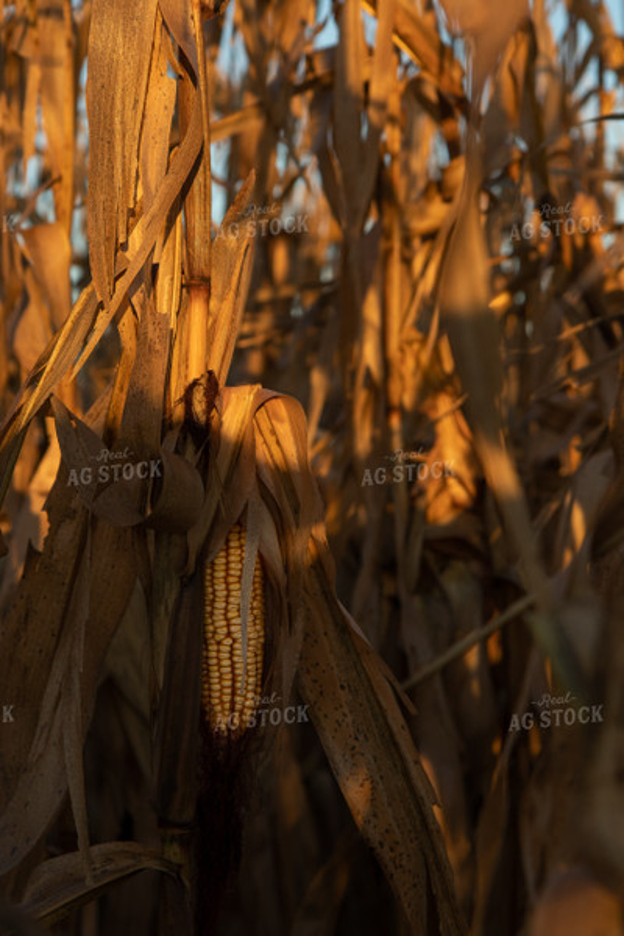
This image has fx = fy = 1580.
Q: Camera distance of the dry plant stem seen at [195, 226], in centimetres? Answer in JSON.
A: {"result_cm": 124.1}
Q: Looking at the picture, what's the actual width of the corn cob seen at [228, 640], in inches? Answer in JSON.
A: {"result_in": 1.8}
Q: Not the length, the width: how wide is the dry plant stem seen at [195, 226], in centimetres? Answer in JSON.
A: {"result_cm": 2.0}
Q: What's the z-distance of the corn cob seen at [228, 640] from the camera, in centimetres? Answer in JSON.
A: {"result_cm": 122.5}
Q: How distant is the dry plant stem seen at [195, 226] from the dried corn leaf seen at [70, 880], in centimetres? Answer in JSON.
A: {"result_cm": 51.5}
